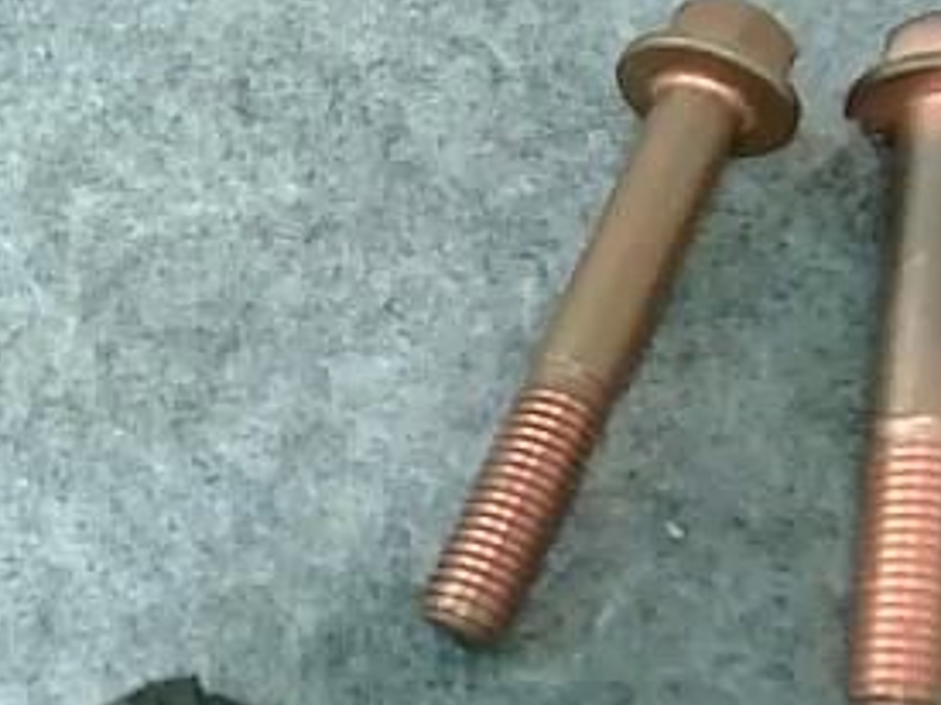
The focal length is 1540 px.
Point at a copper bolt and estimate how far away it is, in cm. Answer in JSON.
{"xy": [706, 87], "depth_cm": 16.8}
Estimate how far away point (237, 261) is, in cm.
18.0
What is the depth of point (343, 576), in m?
0.166
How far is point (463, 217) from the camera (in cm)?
17.9
